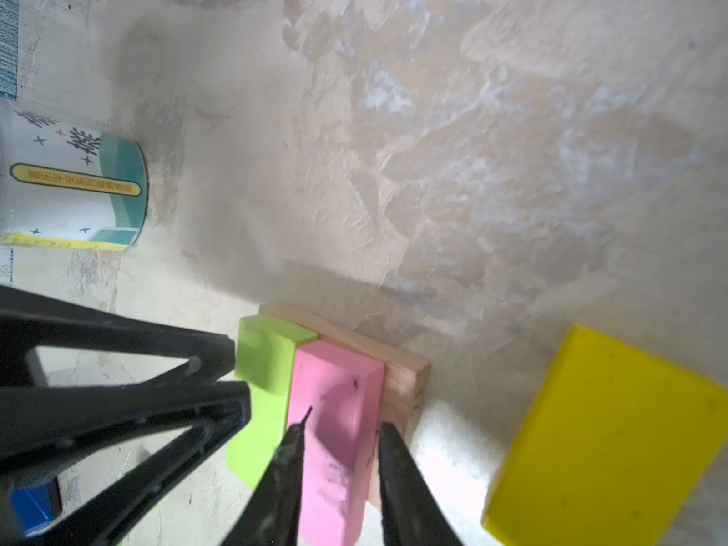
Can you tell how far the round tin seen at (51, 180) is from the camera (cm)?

Estimated at 16.4 centimeters.

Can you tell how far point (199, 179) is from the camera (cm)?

Estimated at 17.9 centimeters.

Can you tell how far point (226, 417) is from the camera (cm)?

Estimated at 9.7 centimeters.

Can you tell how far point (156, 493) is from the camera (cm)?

Estimated at 9.0 centimeters.

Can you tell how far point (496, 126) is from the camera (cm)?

Estimated at 10.2 centimeters.

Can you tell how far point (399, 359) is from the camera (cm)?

Estimated at 10.8 centimeters.

